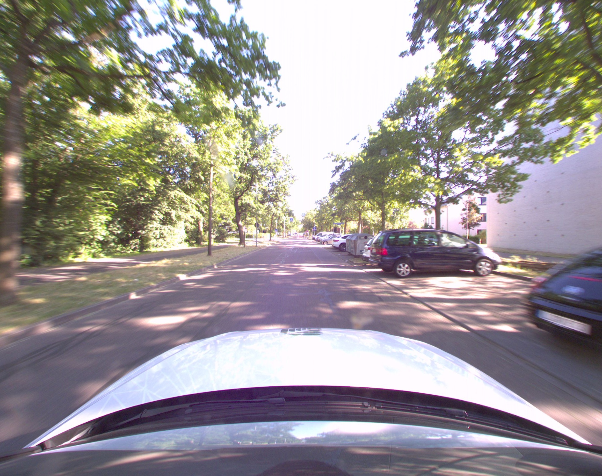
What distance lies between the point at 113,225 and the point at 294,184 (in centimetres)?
2371

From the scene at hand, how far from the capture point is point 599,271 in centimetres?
303

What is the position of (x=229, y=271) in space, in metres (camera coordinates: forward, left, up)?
(11.19, 3.22, -1.46)

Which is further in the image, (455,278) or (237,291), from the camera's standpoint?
(455,278)

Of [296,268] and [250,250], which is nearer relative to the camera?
[296,268]

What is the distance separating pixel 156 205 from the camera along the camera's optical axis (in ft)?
62.3

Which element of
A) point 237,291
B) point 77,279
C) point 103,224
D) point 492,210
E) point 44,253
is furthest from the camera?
point 492,210

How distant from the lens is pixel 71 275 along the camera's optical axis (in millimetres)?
9174

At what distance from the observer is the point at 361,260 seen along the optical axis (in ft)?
48.1

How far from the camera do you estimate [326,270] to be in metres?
10.8

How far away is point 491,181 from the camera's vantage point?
13.8 metres

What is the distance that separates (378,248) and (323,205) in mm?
41208

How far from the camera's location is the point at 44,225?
11.1 meters

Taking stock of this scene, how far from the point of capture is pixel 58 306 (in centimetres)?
540

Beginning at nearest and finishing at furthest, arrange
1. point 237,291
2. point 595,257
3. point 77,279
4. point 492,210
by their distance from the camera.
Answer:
point 595,257, point 237,291, point 77,279, point 492,210

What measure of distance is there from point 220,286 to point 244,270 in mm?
3620

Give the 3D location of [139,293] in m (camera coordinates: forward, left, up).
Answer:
(7.28, 4.69, -1.59)

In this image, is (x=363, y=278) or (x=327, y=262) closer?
(x=363, y=278)

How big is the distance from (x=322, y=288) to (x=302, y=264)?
5.80 m

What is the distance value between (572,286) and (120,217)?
997 inches

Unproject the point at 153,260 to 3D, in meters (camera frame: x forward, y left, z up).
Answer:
(14.43, 8.51, -1.28)

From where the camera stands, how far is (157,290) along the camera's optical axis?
7.74m

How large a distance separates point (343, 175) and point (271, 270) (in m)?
7.10
